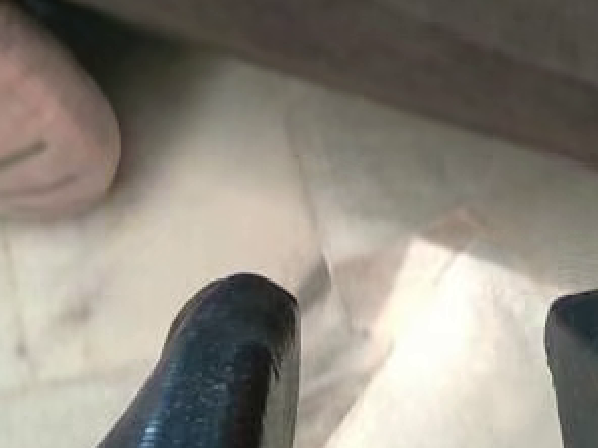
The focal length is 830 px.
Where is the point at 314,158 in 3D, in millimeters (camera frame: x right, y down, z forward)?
(15, -59, 749)

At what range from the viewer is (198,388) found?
2.68 inches

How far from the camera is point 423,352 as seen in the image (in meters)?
0.66

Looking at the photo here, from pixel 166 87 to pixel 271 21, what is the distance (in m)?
0.46

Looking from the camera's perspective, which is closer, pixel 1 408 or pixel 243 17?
pixel 243 17

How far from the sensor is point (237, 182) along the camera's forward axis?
30.45 inches

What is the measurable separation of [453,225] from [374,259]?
0.242 ft

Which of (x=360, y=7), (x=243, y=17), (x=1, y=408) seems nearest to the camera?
(x=360, y=7)

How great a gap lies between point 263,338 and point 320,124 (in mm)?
687

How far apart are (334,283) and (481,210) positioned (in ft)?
0.46

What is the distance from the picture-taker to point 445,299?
26.13 inches

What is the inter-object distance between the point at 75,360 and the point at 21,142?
237 millimetres

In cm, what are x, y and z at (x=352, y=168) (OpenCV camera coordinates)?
(4.9, -4.9, 72.9)

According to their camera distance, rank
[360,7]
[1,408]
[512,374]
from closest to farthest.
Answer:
[360,7]
[512,374]
[1,408]

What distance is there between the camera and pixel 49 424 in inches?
30.27

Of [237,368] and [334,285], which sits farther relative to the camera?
[334,285]

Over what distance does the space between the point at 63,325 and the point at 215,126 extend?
239 millimetres

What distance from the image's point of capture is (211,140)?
797 mm

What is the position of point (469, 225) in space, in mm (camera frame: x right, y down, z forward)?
(143, 1, 672)

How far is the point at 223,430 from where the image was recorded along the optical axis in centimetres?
6.4

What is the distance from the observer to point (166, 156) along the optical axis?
2.650 feet

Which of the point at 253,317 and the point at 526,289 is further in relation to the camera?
the point at 526,289

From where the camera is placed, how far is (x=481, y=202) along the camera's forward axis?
67.3 centimetres
